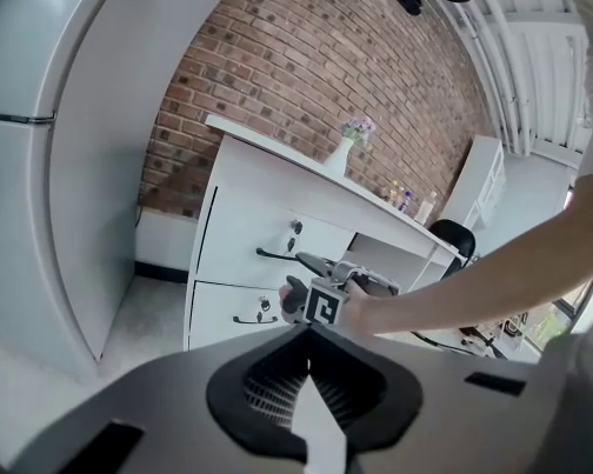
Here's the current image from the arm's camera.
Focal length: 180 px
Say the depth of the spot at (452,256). 76.2 centimetres
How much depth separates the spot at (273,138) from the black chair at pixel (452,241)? 46.5 centimetres
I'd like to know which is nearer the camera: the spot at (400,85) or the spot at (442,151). the spot at (400,85)
